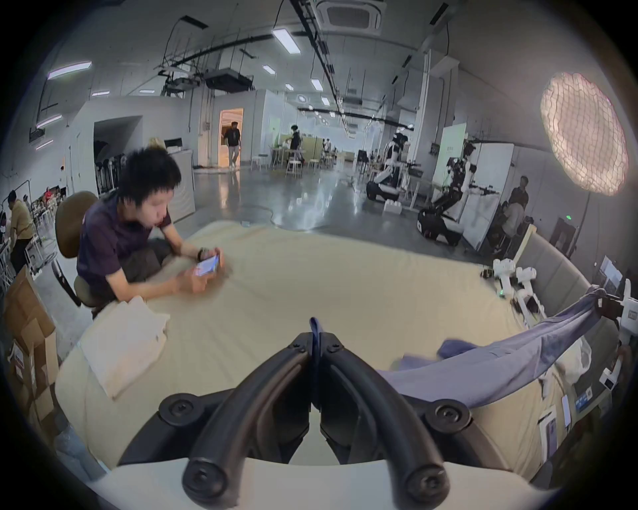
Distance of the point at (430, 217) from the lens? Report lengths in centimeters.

228.8 cm

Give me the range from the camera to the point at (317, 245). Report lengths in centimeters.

83.1 cm

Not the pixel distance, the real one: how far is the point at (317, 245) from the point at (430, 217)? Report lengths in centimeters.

217.7 cm

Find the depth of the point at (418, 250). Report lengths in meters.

2.060 m

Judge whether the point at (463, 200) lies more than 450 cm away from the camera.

no

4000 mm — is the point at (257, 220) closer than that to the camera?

yes

